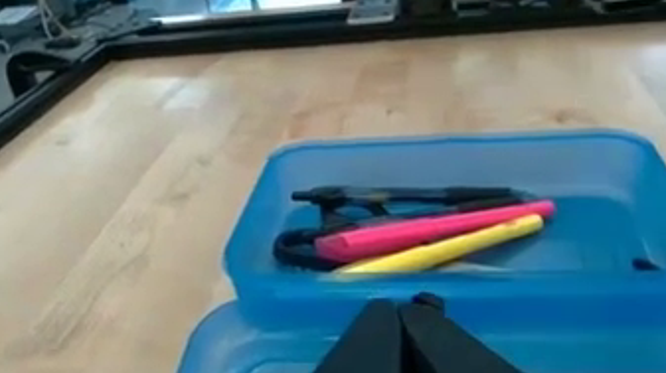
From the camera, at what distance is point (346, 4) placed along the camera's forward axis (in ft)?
2.526

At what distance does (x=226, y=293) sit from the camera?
13.57 inches

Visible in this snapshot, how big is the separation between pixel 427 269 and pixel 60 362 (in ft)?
0.622

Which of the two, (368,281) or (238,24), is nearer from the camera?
(368,281)

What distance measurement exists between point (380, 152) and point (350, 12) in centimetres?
38.7

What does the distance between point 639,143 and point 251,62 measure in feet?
1.450

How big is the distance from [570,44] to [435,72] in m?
0.133

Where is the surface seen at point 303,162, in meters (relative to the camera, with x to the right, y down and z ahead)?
(-0.018, -0.014, 0.389)

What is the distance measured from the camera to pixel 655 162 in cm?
33.6

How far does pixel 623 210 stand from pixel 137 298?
0.275 m

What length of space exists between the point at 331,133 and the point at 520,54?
22.0cm

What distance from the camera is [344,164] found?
39.1 centimetres

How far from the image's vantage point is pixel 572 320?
0.262m

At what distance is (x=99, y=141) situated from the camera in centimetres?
55.9

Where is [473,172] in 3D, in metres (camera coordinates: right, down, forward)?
(0.084, -0.008, 0.387)

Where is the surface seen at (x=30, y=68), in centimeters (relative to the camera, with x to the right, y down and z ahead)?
(-33.9, -13.3, 71.6)

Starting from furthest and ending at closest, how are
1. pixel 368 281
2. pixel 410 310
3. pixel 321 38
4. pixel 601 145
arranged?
1. pixel 321 38
2. pixel 601 145
3. pixel 368 281
4. pixel 410 310

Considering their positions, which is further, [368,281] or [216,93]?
[216,93]

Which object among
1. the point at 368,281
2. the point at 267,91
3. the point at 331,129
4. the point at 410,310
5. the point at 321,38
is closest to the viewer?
the point at 410,310

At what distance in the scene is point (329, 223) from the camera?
1.211 ft

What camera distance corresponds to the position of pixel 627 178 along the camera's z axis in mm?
361

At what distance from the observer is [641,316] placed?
0.837 feet
